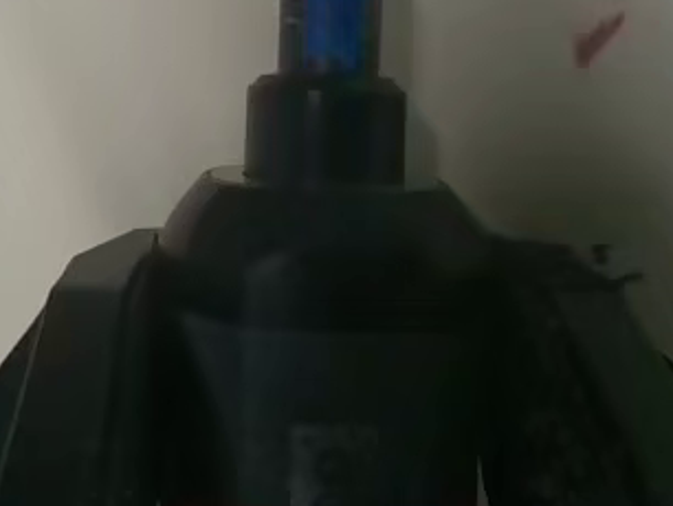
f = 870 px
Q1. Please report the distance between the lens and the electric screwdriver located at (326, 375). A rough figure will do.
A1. 8 centimetres.

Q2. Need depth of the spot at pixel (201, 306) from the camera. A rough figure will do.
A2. 8 centimetres.

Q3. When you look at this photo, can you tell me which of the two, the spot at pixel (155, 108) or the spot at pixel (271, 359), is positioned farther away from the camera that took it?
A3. The spot at pixel (155, 108).

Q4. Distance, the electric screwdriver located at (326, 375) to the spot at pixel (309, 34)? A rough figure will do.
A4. 3 centimetres.

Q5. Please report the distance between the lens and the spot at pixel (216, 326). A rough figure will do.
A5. 8 centimetres.

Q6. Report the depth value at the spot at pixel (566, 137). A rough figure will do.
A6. 9 centimetres.

